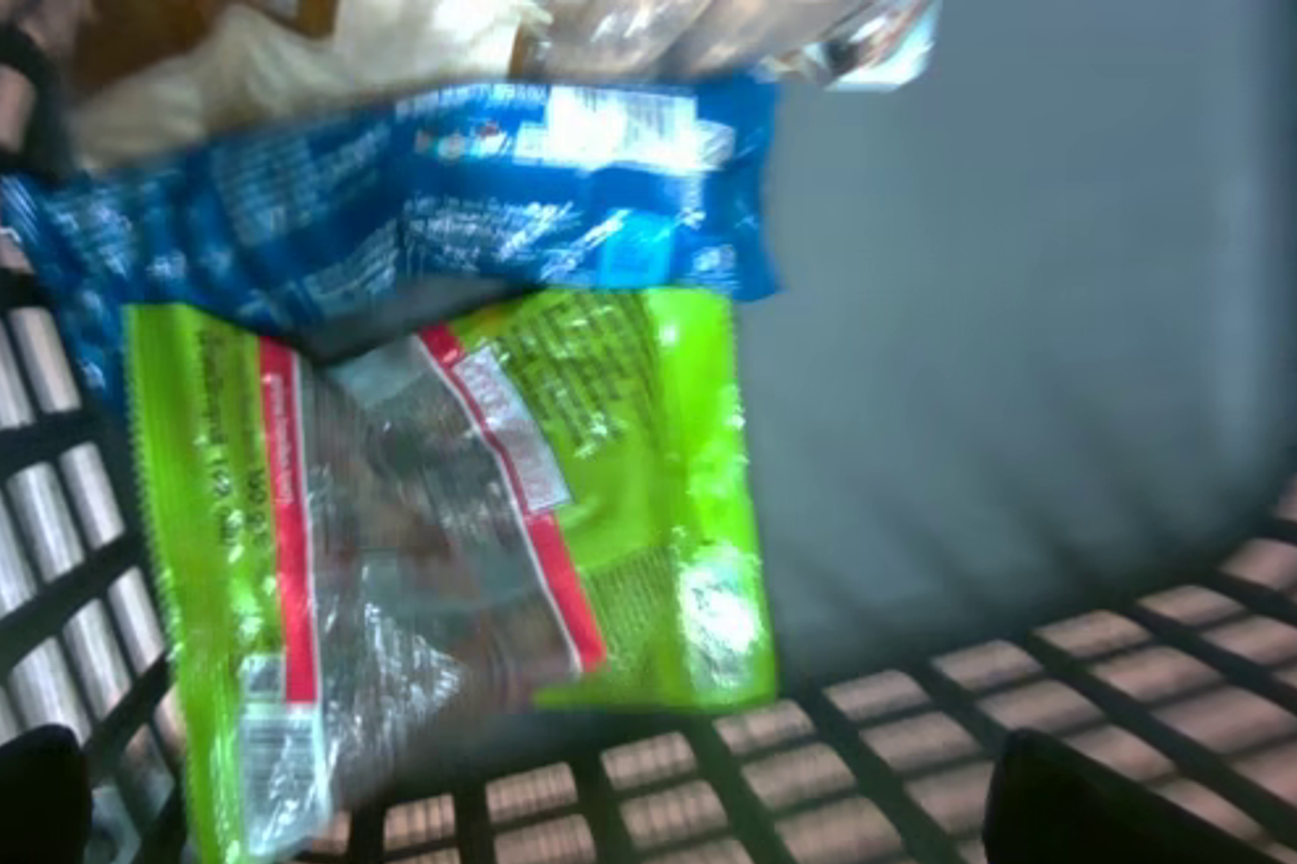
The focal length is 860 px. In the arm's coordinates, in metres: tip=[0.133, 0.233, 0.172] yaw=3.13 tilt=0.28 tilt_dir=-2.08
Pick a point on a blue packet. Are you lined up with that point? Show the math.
Blue packet: at (445, 224)
Spot straight below the gripper: (452, 505)
Error right in the picture ≈ -0.001 m
Error up in the picture ≈ 0.071 m
Picture right, in the arm's axes = (cos(yaw), sin(yaw)) = (cos(3.13), sin(3.13)) = (-1.000, 0.012)
Picture up, in the arm's axes = (-sin(yaw), cos(yaw)) = (-0.012, -1.000)
Move = error right · picture right + error up · picture up = -0.001 · (-1.000, 0.012) + 0.071 · (-0.012, -1.000) = (0.000, -0.071) m
Target = tip + move = (0.133, 0.233) + (0.000, -0.071) = (0.133, 0.162) m
Length of the move = √(0.000² + (-0.071)²) = 0.071 m
Lined up (within 0.02 m)? 0.071 ≥ 0.02, so no
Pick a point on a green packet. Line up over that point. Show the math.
Green packet: at (468, 568)
Spot straight below the gripper: (452, 505)
Error right in the picture ≈ 0.004 m
Error up in the picture ≈ -0.015 m
Picture right, in the arm's axes = (cos(yaw), sin(yaw)) = (cos(3.13), sin(3.13)) = (-1.000, 0.012)
Picture up, in the arm's axes = (-sin(yaw), cos(yaw)) = (-0.012, -1.000)
Move = error right · picture right + error up · picture up = 0.004 · (-1.000, 0.012) + (-0.015) · (-0.012, -1.000) = (-0.004, 0.015) m
Target = tip + move = (0.133, 0.233) + (-0.004, 0.015) = (0.129, 0.248) m
Length of the move = √((-0.004)² + 0.015²) = 0.016 m
Already lined up (within 0.02 m)? 0.016 < 0.02, so yes
